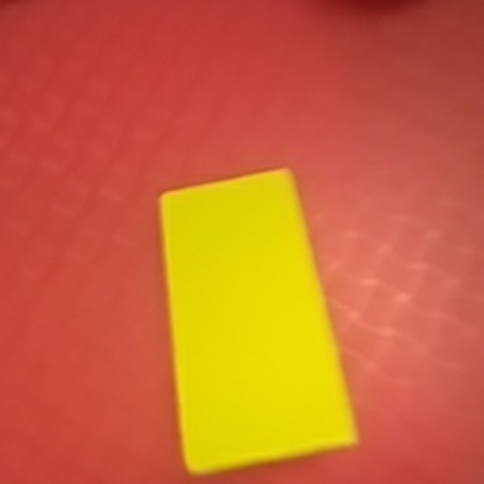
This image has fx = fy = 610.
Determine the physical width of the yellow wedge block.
3.0 cm
